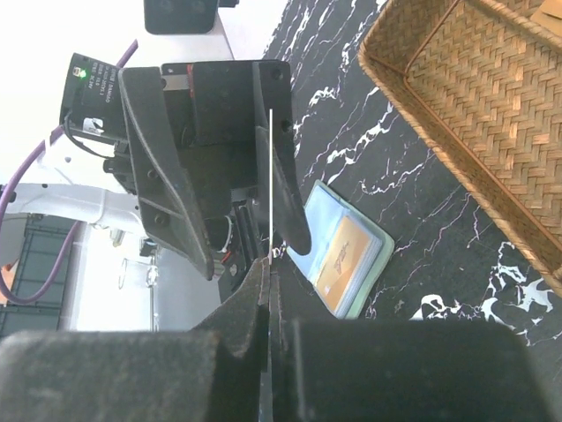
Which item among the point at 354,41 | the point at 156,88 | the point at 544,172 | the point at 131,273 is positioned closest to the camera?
the point at 156,88

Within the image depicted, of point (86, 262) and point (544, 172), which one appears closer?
point (544, 172)

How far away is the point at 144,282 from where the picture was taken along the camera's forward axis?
1.089 metres

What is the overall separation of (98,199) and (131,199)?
43 mm

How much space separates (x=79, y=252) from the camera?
2594 mm

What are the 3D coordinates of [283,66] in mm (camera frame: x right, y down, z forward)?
(1, -89, 238)

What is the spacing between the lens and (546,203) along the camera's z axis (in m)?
0.244

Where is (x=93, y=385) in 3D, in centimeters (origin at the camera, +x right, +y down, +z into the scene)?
(-1.5, 1.4, 3.0)

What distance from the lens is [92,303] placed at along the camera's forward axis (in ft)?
7.833

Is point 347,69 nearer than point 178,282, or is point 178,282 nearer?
point 347,69

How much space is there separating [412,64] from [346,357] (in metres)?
0.386

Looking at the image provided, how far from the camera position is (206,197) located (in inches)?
10.06

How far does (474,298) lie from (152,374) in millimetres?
291

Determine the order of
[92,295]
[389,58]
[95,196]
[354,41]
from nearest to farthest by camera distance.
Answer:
[389,58]
[354,41]
[95,196]
[92,295]

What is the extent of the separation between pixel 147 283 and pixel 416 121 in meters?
0.996

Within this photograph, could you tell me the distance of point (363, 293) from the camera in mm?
358

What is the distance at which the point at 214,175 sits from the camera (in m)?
0.254

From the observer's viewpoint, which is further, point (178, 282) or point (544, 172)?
point (178, 282)

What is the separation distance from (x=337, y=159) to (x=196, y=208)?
285mm

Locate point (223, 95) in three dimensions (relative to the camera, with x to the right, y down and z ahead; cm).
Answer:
(-3.6, -7.2, 23.8)

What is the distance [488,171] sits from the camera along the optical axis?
0.278 m

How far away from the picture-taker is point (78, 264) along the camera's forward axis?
252.4 cm

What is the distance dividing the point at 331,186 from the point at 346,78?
135mm
